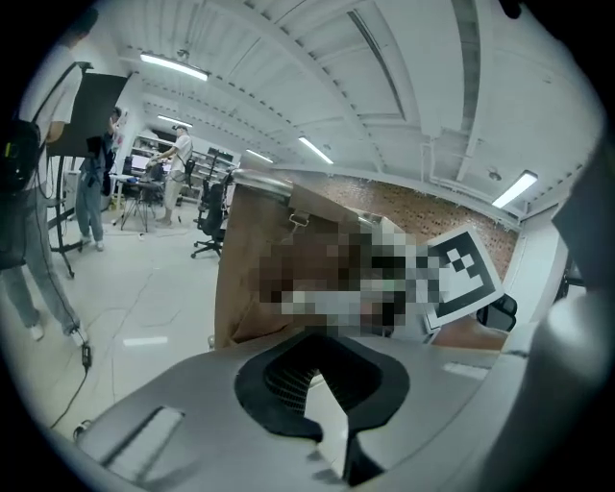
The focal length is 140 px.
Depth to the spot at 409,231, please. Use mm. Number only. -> 2660
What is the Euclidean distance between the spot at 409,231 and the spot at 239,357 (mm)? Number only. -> 3382
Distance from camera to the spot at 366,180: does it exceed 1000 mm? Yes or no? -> Yes
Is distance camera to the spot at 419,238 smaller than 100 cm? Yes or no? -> No
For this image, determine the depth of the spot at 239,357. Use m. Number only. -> 0.061
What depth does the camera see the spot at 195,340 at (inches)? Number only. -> 27.7
